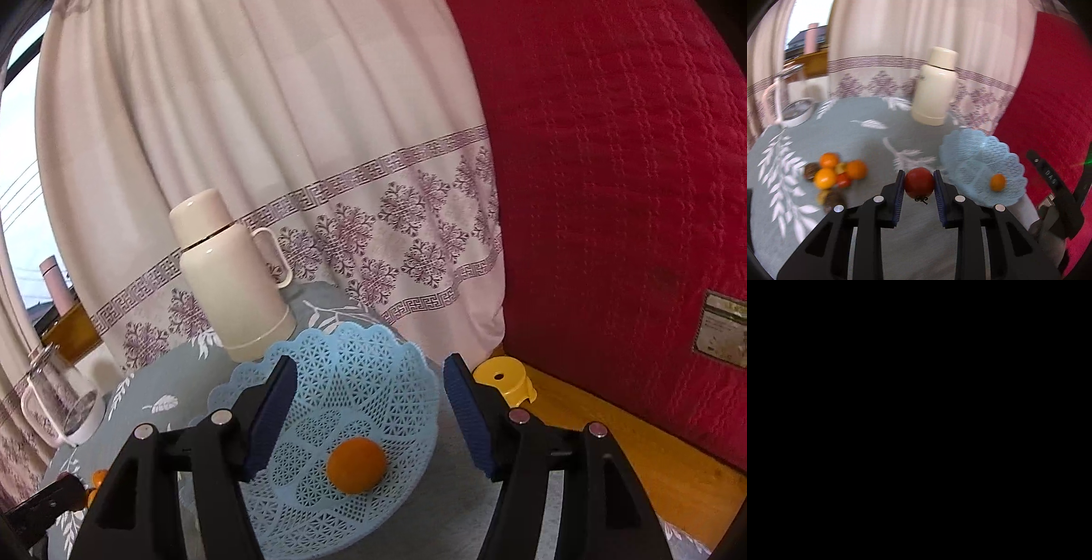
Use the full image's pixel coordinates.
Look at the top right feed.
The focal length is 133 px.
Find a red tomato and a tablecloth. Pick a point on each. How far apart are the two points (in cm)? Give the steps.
Red tomato: pixel (919, 182), depth ≈ 10.7 cm
Tablecloth: pixel (867, 138), depth ≈ 31.6 cm
Gap across the image ≈ 13.5 cm
Depth gap = 31.6 - 10.7 = 20.9 cm
Straight-line distance = √(gap across the image² + depth gap²) = √(13.5² + 20.9²) = 24.9 cm
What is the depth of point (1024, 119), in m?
0.794
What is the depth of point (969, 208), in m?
0.066
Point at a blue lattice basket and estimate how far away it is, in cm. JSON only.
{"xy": [974, 150], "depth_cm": 33.2}
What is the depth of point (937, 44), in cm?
49.2
